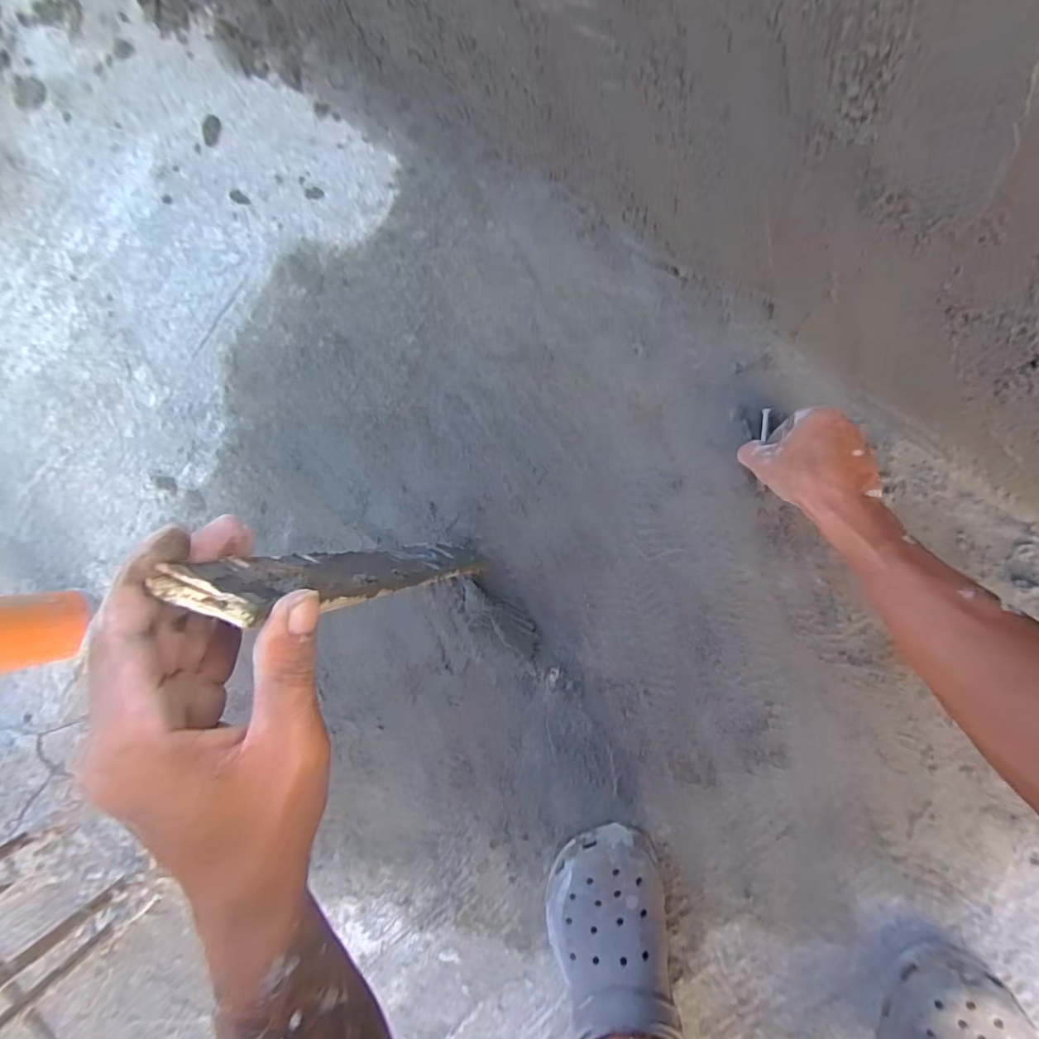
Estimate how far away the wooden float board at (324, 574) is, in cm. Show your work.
Edges: (149, 593), (479, 571)
Actual span ≈ 22.5 cm
Apparent span = √((479 - 149)² + (593 - 571)²) = 331 px
Focal length ≈ 520 px
Distance = focal length · actual span / apparent span = 520 · 22.5 / 331 = 35.3 cm
